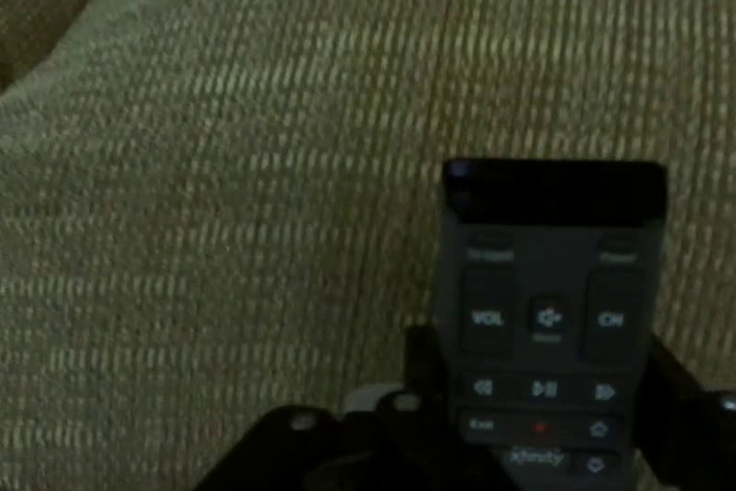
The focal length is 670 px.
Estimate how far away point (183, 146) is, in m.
0.196
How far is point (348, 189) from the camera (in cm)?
18.8
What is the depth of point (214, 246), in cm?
19.1
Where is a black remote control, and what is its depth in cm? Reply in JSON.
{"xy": [554, 225], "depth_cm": 13.5}
